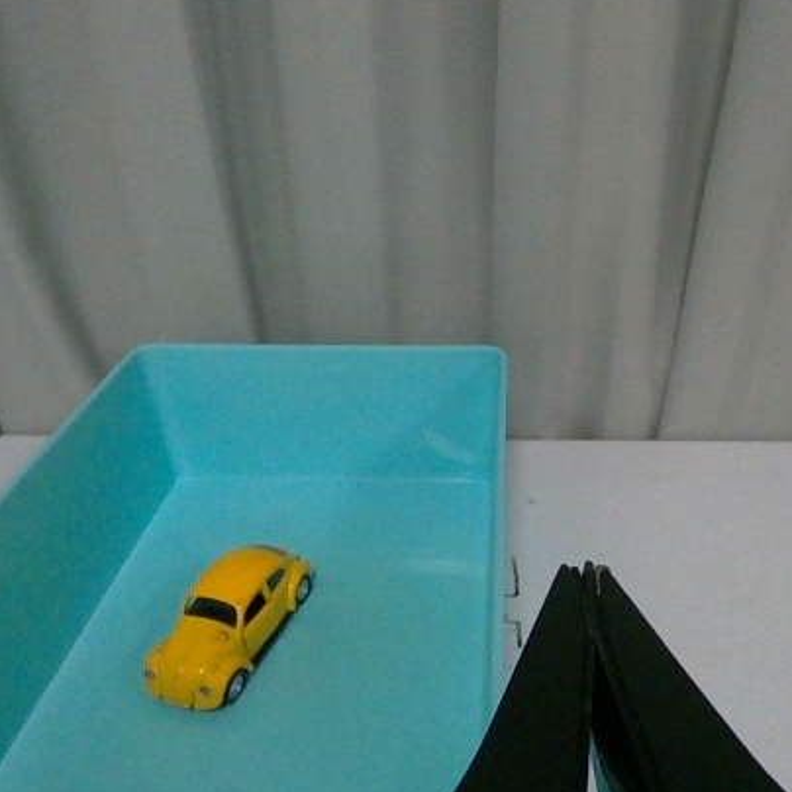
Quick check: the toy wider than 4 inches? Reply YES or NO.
NO
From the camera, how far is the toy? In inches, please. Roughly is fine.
15
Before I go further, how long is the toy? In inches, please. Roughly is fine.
4
